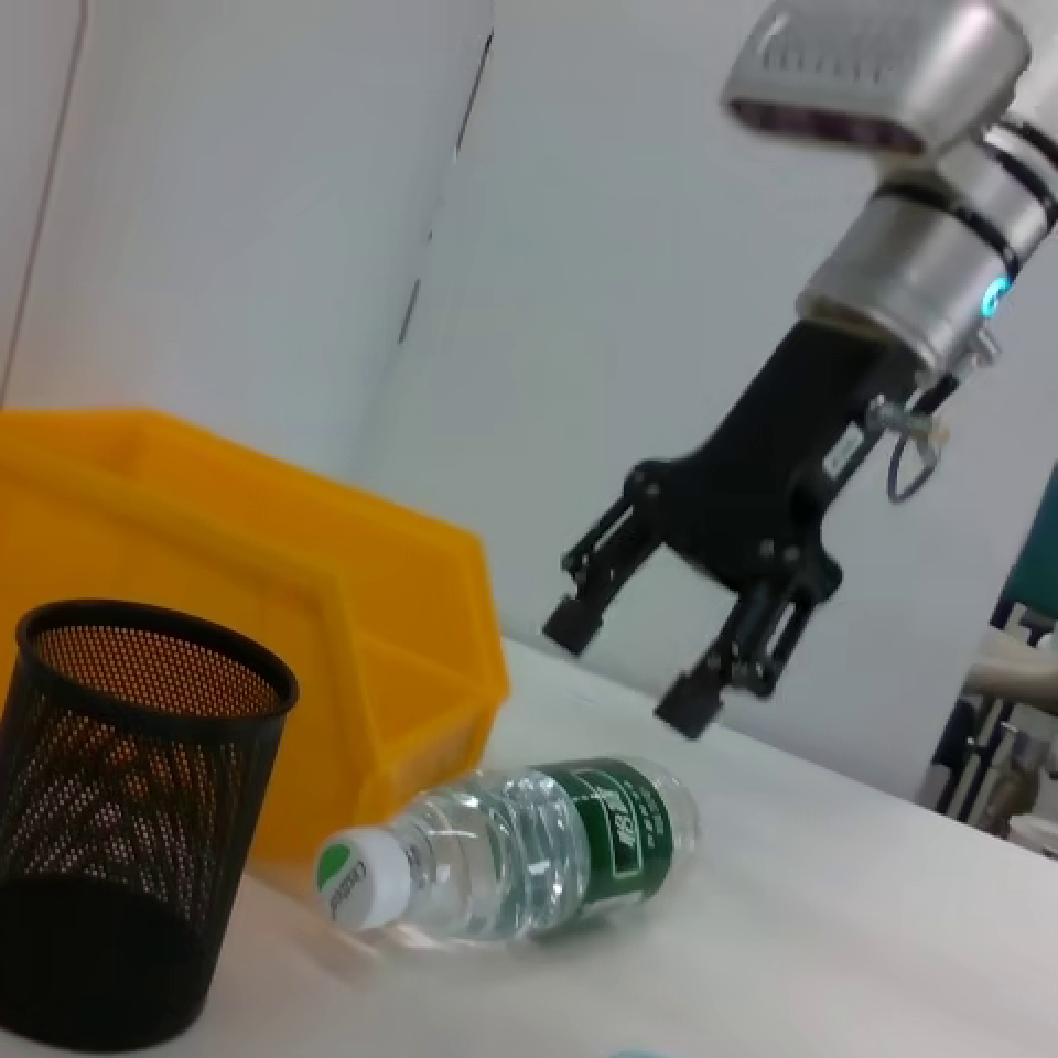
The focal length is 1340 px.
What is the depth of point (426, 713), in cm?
58.3
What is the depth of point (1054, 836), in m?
1.918
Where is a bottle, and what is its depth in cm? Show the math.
Location: (552, 847)
Edge pixels: (498, 772), (516, 938)
Apparent size = sqrt((516 - 498)**2 + (938 - 772)**2) = 167 px
Actual size ~ 5.9 cm
Depth = focal length * actual size / apparent size = 1340 * 5.9 / 167 = 47.3 cm
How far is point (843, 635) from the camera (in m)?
0.823
